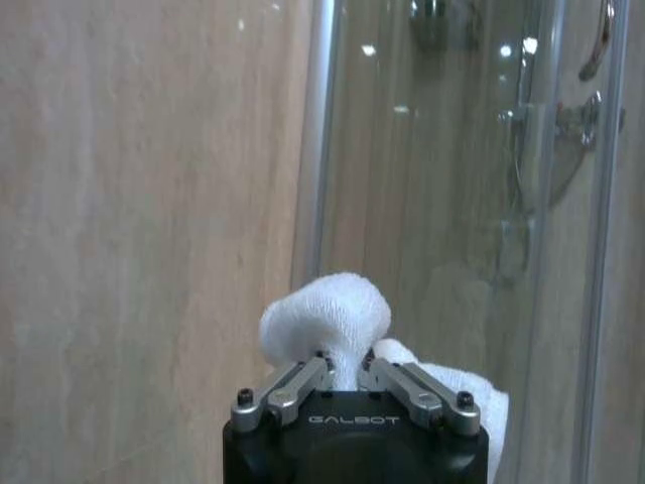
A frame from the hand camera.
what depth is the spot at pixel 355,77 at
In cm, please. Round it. 58 centimeters
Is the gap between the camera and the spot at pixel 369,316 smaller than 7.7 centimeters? nope
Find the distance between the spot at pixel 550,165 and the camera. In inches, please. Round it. 18 inches
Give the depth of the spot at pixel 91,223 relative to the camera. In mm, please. 295 millimeters
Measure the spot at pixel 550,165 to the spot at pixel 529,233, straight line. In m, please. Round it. 0.07 meters
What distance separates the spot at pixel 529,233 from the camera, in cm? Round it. 46 centimeters
